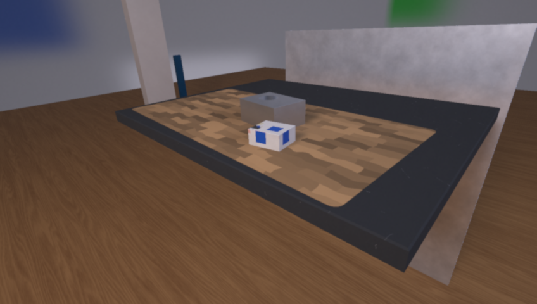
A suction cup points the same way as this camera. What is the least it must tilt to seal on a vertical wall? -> Approximately 24 degrees.
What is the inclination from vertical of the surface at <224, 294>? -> Approximately 90 degrees.
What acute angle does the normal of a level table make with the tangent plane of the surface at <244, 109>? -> Approximately 0 degrees.
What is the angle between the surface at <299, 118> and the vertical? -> Approximately 0 degrees.
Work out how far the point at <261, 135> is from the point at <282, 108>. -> Approximately 0.09 metres.
